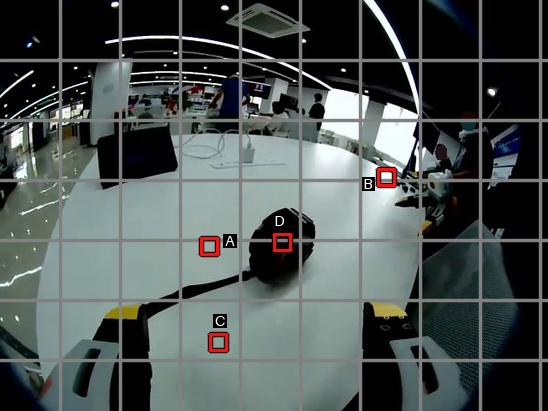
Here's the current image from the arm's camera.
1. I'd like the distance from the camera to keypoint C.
14.8 centimeters.
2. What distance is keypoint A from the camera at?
26.0 centimeters.
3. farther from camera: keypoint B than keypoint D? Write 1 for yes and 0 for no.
1
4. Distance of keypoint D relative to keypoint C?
12.9 centimeters.
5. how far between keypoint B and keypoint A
136.8 centimeters.
